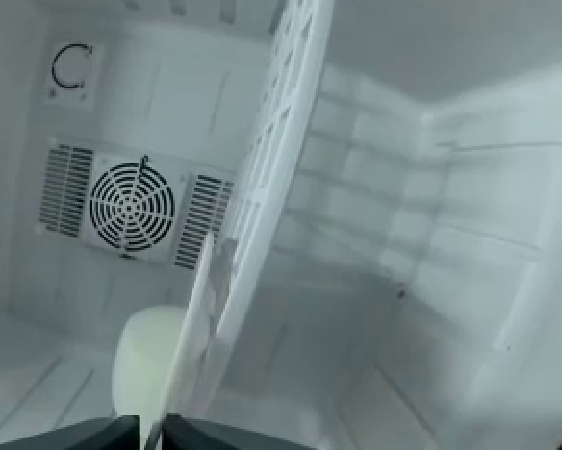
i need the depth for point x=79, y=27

~20.9 centimeters

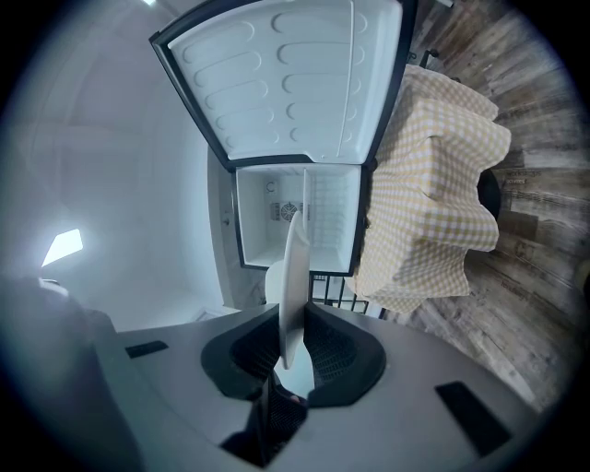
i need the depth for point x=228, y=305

~186.5 centimeters

